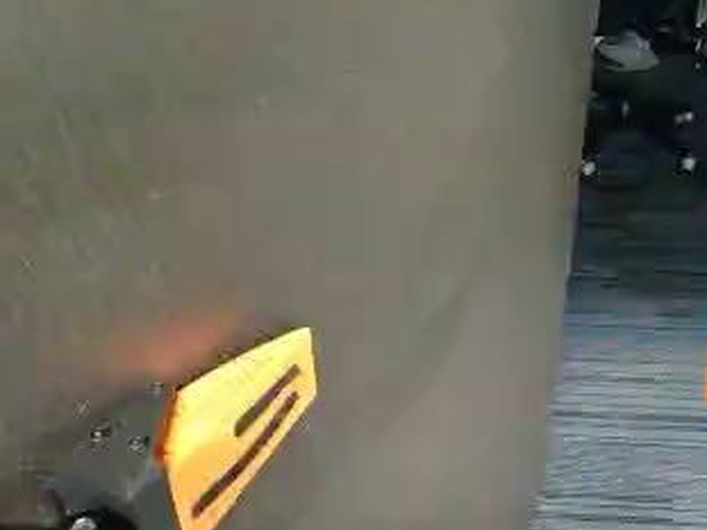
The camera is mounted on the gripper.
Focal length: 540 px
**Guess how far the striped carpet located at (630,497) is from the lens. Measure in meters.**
0.915m.

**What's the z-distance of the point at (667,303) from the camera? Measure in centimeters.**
122.1cm.

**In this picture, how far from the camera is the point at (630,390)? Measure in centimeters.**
107.2cm.

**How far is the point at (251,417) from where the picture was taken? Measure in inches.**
6.9in.

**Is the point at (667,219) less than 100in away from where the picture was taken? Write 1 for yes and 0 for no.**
1

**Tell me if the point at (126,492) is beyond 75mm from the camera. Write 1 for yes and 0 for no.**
1

